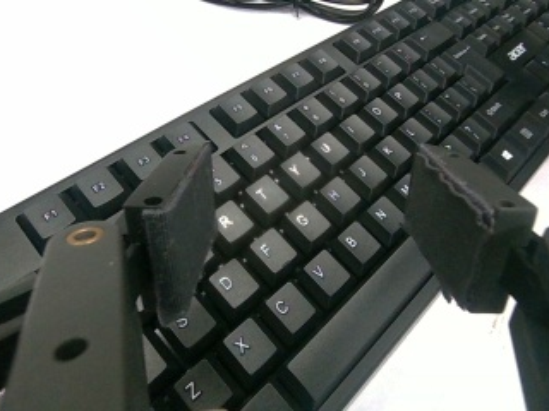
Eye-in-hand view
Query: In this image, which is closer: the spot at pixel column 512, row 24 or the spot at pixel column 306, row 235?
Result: The spot at pixel column 306, row 235
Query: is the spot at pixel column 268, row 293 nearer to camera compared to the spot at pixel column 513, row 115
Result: Yes
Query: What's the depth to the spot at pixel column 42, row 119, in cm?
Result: 17.4 centimetres
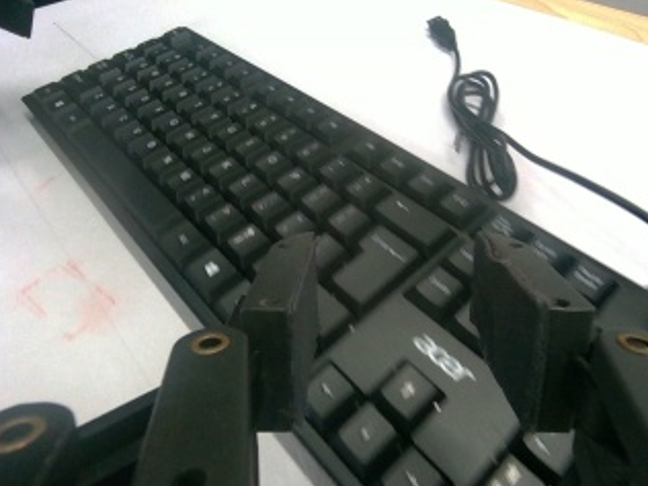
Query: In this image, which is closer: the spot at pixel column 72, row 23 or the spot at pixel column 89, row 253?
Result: The spot at pixel column 89, row 253
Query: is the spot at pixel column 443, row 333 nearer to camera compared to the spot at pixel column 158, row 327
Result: Yes
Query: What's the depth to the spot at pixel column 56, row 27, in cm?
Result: 41.8 centimetres
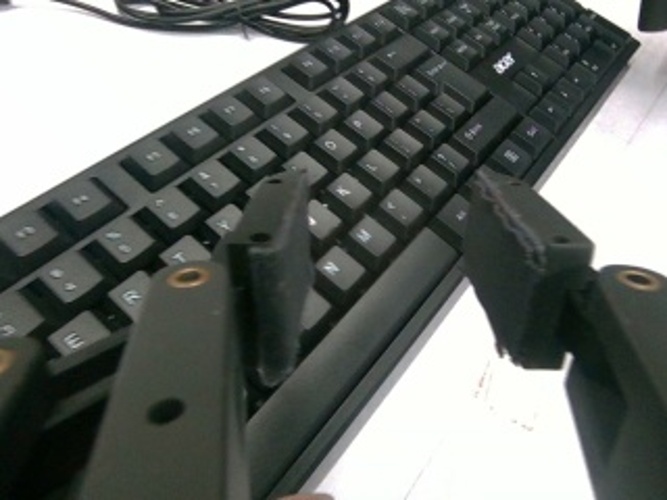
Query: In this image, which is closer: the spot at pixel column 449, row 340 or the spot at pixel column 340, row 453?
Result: The spot at pixel column 340, row 453
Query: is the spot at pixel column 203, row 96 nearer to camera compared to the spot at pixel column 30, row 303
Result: No
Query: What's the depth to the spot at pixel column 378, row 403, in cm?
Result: 15.4 centimetres
